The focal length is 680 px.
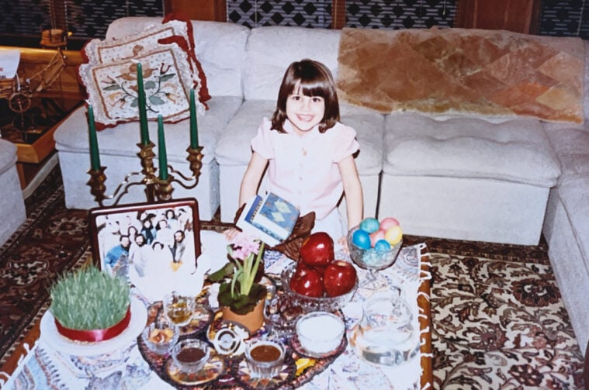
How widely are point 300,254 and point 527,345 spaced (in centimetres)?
117

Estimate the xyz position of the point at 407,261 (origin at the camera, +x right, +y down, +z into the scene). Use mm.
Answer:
(352, 207, 2102)

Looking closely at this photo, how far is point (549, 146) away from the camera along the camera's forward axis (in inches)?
124

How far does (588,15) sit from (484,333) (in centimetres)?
266

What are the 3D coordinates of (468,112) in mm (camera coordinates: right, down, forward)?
(896, -428, 3484)

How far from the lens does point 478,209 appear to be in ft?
10.4

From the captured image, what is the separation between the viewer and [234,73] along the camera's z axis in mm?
3672

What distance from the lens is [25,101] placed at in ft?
12.3

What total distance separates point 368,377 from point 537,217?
1.81m

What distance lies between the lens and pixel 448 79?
3486 mm

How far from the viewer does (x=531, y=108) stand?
3.45m

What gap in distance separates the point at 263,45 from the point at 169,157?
0.86 meters

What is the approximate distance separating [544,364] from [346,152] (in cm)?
106

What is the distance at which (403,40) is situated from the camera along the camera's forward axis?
356 cm

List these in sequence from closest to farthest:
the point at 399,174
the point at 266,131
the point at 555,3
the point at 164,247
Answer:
the point at 164,247
the point at 266,131
the point at 399,174
the point at 555,3

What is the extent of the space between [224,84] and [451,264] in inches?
61.0

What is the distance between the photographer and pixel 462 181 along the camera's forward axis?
311 cm

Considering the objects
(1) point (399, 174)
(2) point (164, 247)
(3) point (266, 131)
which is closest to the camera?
(2) point (164, 247)

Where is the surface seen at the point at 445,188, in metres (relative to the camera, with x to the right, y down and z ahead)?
(0.70, -0.03, 3.13)

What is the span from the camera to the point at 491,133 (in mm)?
3268

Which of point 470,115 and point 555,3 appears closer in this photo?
point 470,115

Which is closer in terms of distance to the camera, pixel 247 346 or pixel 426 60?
pixel 247 346

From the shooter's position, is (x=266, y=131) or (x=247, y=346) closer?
(x=247, y=346)
